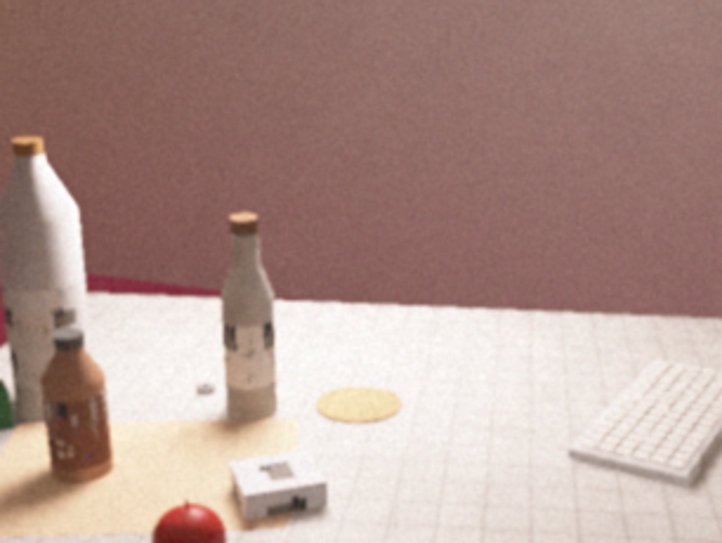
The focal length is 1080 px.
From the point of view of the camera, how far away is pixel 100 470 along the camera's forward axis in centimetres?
110.7

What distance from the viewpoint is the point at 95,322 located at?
156.8 cm

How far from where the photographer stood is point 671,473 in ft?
3.52

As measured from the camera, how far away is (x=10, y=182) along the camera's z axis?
1.19m

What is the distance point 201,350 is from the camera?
1.46 m

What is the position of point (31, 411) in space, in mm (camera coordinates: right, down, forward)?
(-370, 160, 1245)

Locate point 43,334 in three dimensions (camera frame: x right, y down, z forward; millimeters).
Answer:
(-347, 70, 1215)

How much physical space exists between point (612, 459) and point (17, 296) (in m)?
0.66

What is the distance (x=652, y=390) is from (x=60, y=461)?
67.0 cm

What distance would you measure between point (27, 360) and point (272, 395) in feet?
0.89

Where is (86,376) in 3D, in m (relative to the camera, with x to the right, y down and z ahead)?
(-0.268, 0.104, 1.079)

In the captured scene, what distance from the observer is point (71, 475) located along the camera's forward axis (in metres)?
1.10

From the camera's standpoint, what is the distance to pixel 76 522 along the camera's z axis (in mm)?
1026

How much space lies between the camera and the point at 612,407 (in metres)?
1.23

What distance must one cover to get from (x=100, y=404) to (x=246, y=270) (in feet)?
0.71

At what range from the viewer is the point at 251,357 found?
3.985 feet
